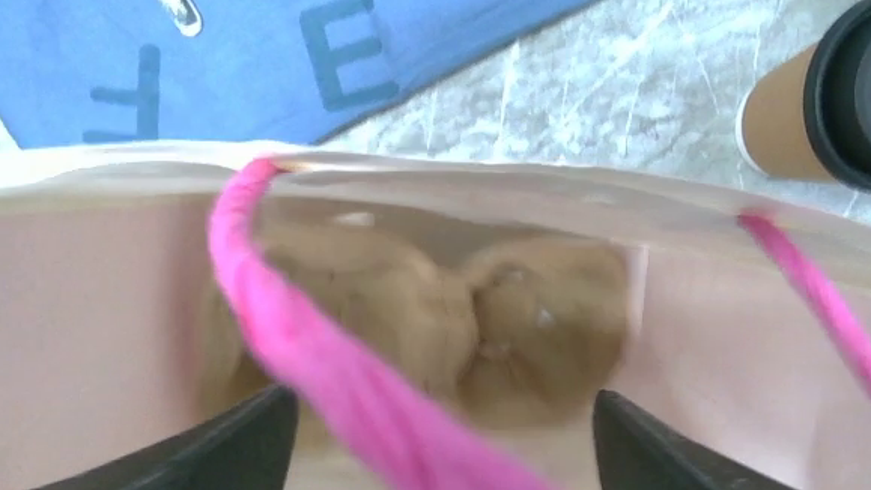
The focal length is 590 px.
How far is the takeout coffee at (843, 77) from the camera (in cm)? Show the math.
Real size ~ 7.2 cm
Endpoints: (843, 15), (843, 182)
Size in pixels = 182 - 15 = 167 px
Depth = focal length * real size / size in pixels = 590 * 7.2 / 167 = 25.4 cm
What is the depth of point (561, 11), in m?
0.327
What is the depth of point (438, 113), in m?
0.334
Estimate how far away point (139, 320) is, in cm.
18.3
